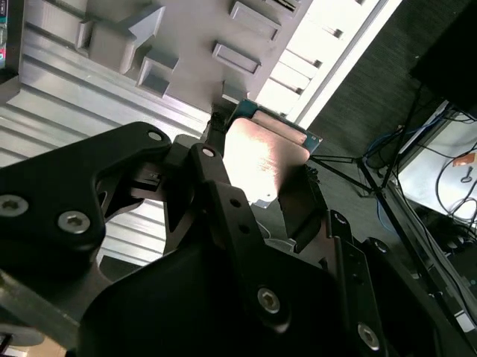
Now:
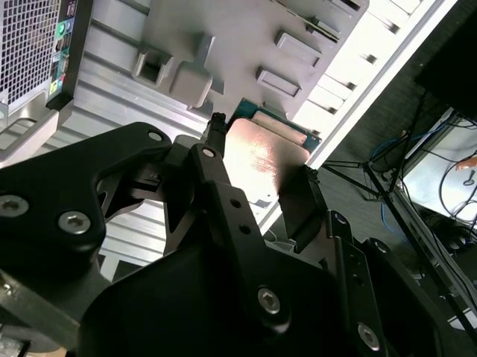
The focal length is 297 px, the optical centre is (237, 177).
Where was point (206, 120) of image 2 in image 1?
[164, 100]
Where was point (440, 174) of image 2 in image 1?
[436, 170]
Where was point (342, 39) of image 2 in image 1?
[302, 8]
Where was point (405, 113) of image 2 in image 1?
[401, 107]
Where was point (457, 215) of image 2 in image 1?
[454, 213]
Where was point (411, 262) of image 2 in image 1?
[409, 262]
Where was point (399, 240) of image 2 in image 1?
[395, 239]
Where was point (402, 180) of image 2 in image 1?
[397, 176]
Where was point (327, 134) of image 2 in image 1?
[295, 117]
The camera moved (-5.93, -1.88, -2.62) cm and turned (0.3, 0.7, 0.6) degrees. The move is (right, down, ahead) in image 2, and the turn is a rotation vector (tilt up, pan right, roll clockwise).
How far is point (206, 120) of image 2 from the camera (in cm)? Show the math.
Same point in image 1: (164, 100)
Lens distortion: small
Without the rotation = (164, 100) rotated by (-0.3, -0.7, -0.6) degrees = (159, 102)
Parallax in x = 159 − 206 = -47 px
Pixels from centre = 159 − 237 = -78 px
Depth = (focal length × move right − pixels from centre × move ahead) ÷ parallax = (297 × (-5.93) − (-78) × (-2.62)) ÷ (-47) = (-1761.21 − 204.36) ÷ (-47) = -1965.57 ÷ (-47) = 41.8 cm
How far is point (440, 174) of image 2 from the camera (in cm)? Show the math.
Same point in image 1: (436, 170)
Lens distortion: small
Without the rotation = (436, 170) rotated by (-0.3, -0.7, -0.6) degrees = (431, 170)
Parallax in x = 431 − 440 = -9 px, too small to triangulate
Estimated depth ≈ 138.2 cm
